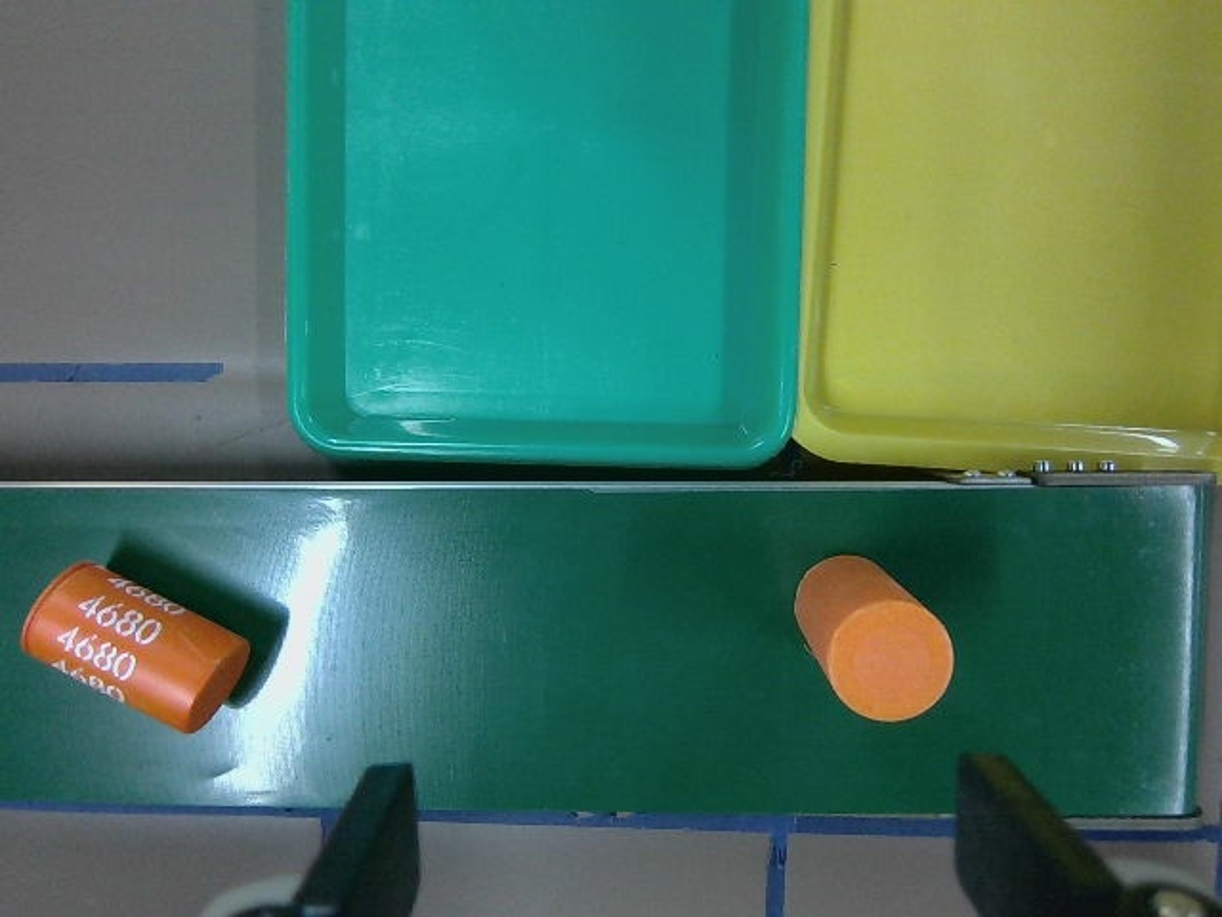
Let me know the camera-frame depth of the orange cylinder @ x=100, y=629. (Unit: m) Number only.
0.382
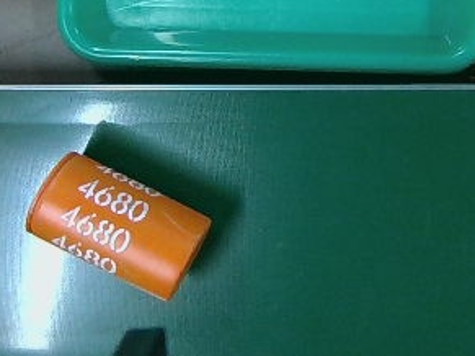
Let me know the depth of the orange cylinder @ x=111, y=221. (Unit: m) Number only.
0.374
